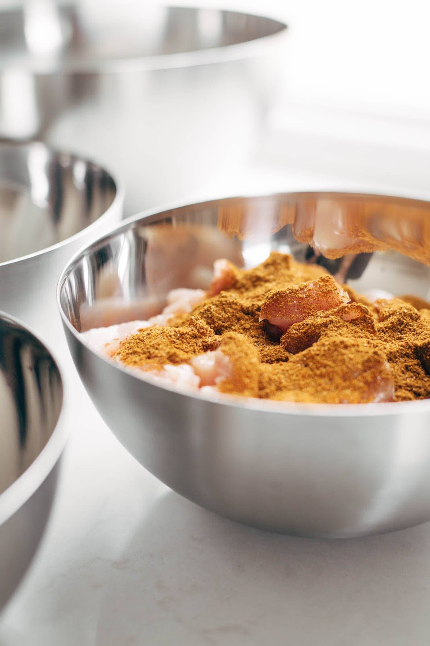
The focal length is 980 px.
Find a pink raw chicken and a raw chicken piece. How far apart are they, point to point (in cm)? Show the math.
Pink raw chicken: pixel (302, 301), depth ≈ 48.7 cm
Raw chicken piece: pixel (324, 325), depth ≈ 46.2 cm
Difference across the image ≈ 1.4 cm
Depth difference = 48.7 - 46.2 = 2.5 cm
Total distance = √(difference across the image² + depth difference²) = √(1.4² + 2.5²) = 2.9 cm
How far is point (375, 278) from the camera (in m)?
0.58
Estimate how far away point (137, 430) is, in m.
0.41
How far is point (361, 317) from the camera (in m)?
0.47
